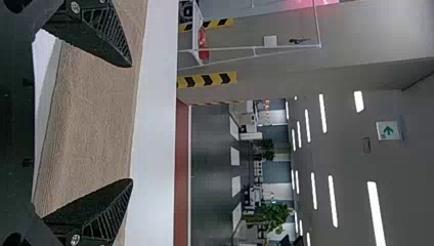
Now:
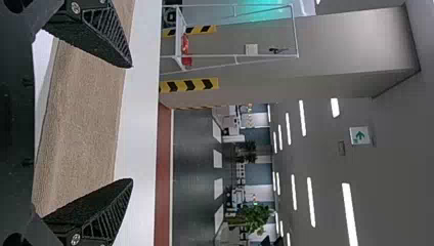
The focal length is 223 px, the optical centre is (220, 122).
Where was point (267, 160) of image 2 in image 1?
[285, 158]
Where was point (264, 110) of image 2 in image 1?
[282, 107]
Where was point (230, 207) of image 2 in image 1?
[248, 205]
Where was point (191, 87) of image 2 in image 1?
[209, 82]
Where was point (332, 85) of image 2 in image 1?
[356, 76]
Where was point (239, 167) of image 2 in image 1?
[256, 165]
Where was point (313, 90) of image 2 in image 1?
[336, 83]
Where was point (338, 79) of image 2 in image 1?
[364, 70]
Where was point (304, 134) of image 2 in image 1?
[325, 131]
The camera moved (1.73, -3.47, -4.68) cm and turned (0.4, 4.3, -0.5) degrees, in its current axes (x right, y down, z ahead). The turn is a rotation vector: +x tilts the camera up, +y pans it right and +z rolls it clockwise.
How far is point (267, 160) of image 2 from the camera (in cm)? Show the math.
Same point in image 1: (285, 158)
Lens distortion: small
Corrected for the turn = (285, 158) rotated by (-0.4, -4.3, 0.5) degrees = (267, 159)
Parallax in y = 159 - 160 = -1 px, too small to triangulate
Depth by eye ~ 1130.1 cm
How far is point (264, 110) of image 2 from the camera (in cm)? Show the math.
Same point in image 1: (282, 107)
Lens distortion: small
Corrected for the turn = (282, 107) rotated by (-0.4, -4.3, 0.5) degrees = (264, 109)
Parallax in y = 109 - 110 = -1 px, too small to triangulate
Depth by eye ~ 1162.9 cm
